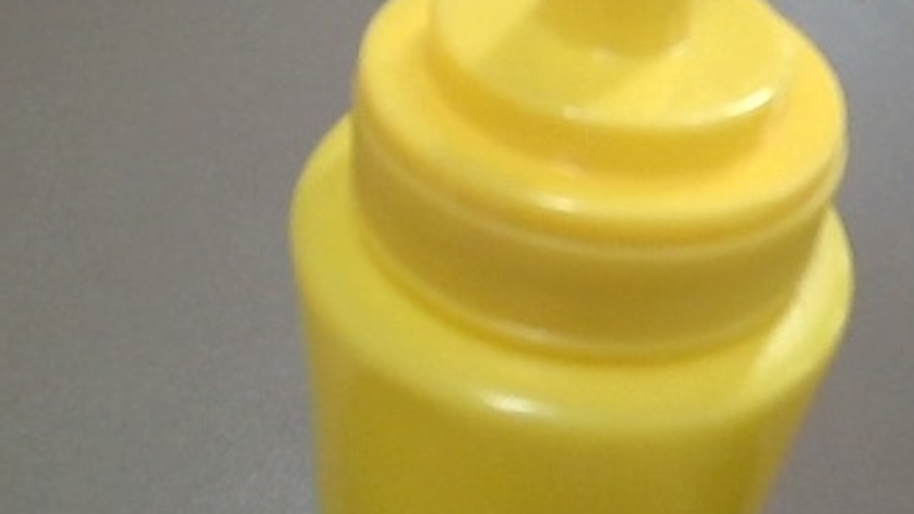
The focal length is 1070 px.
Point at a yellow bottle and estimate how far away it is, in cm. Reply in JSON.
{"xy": [570, 247], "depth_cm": 6.9}
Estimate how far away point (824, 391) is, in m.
0.297
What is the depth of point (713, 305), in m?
0.074
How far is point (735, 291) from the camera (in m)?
0.075
